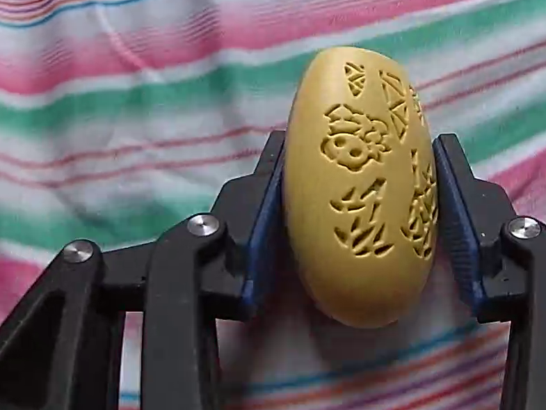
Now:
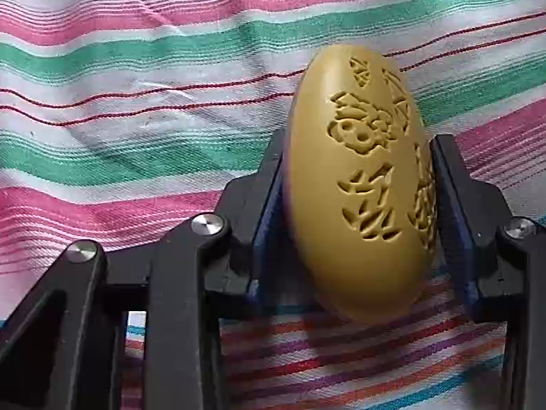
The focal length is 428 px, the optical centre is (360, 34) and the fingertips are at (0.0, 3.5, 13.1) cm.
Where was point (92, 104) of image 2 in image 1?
[72, 163]
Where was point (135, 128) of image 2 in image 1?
[114, 190]
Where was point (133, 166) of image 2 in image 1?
[113, 231]
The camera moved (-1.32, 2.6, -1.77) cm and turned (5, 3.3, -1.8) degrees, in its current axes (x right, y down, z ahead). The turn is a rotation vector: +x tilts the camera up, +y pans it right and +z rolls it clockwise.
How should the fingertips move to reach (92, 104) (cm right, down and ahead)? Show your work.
In image 1: (72, 163)
Lens distortion: too large to triangulate
Depth by eye ≈ 12.3 cm
Right of the camera ≈ -9.1 cm
Down from the camera ≈ 2.4 cm
Offset = (right, down, depth) - fingertips = (-9.1, 2.4, 12.3) - (0.0, 3.5, 13.1) = (-9.1, -1.1, -0.8) cm
If I closed now, would that point be between the fingertips? no
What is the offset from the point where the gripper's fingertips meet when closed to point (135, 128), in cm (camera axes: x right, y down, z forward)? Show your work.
In image 1: (114, 190)
Lens distortion: too large to triangulate
Depth by eye ≈ 12.0 cm
Right of the camera ≈ -7.1 cm
Down from the camera ≈ 3.0 cm
Offset = (right, down, depth) - fingertips = (-7.1, 3.0, 12.0) - (0.0, 3.5, 13.1) = (-7.1, -0.5, -1.1) cm
If I closed now, would that point be between the fingertips? no
